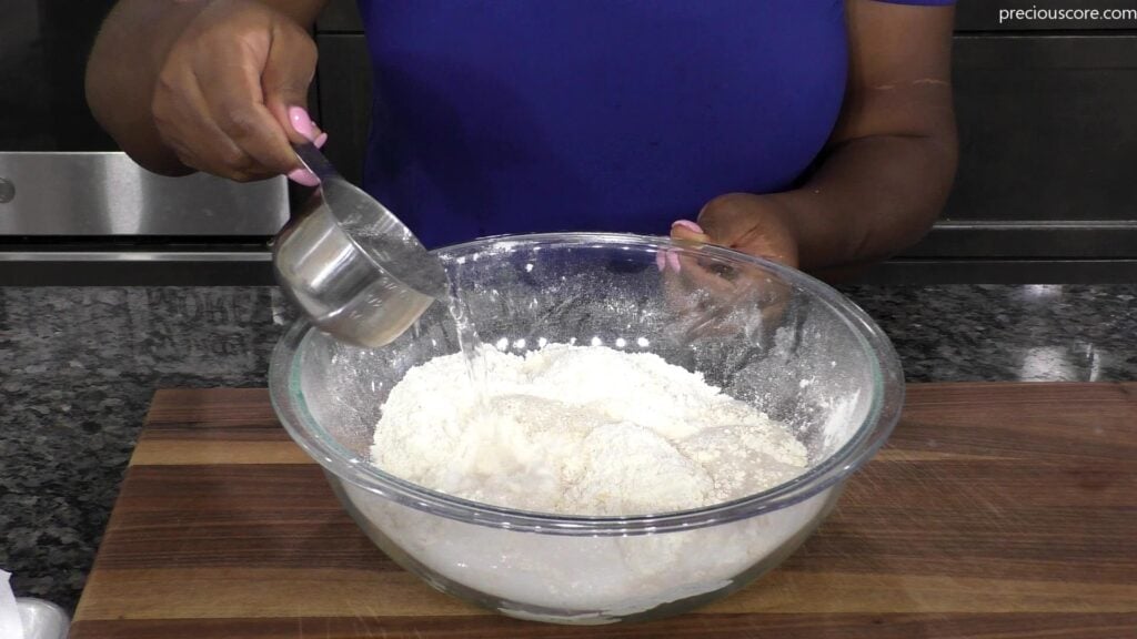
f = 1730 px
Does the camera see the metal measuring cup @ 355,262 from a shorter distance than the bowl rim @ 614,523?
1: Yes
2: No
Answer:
2
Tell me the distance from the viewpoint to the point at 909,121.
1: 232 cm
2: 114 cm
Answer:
2
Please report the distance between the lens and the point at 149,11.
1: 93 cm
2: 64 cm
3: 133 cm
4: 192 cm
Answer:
1
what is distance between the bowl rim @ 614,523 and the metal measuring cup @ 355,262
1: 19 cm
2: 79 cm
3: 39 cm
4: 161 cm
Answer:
1
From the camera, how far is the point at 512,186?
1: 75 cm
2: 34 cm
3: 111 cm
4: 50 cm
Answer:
3
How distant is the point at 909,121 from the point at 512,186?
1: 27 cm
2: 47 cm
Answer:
1
